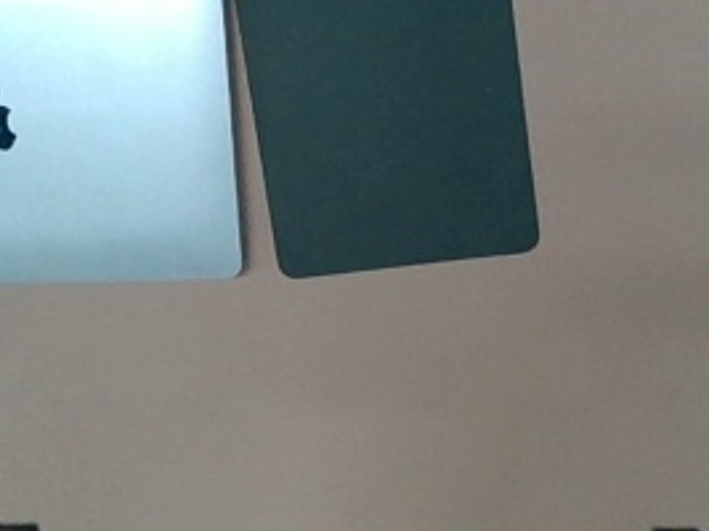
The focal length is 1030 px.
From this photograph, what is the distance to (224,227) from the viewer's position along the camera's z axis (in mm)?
644

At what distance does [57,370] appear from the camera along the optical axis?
68.9 cm

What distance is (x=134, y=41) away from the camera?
0.617 m

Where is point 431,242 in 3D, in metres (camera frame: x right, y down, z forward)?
(0.048, -0.015, 0.638)

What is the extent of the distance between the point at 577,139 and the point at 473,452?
0.699 feet

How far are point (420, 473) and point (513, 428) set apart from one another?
68mm

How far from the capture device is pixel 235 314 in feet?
2.182

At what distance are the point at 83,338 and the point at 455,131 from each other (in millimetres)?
276

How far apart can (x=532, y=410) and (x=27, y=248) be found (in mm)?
336

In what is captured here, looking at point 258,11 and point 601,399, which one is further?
point 601,399

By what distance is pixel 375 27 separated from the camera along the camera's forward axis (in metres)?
0.607

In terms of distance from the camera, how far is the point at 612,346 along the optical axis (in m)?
0.643

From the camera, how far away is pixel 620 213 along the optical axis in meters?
0.621

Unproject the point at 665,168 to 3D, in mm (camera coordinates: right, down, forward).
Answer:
(188, -59, 611)

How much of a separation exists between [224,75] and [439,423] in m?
0.258

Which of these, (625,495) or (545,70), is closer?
(545,70)

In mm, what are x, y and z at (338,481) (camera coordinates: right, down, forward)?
(-9, 141, 687)

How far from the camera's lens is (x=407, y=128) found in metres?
0.621

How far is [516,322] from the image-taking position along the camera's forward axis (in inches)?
25.43

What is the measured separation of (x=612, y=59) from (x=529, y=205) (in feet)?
0.330

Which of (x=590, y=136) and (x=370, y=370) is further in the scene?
(x=370, y=370)
